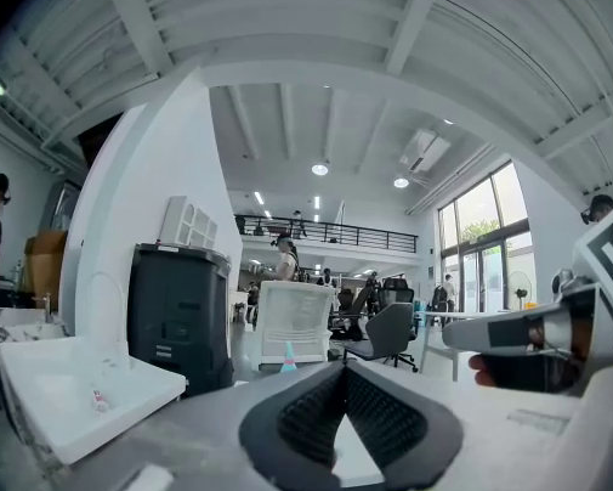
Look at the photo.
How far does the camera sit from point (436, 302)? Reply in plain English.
Looks like 13.0 feet.

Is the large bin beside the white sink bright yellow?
No, it's black or dark grey.

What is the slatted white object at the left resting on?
The large dark bin.

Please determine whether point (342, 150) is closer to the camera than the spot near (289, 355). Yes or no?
No.

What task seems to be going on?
Unclear; the gripper is over a table, holding nothing obvious.

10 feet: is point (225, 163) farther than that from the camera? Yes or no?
Yes.

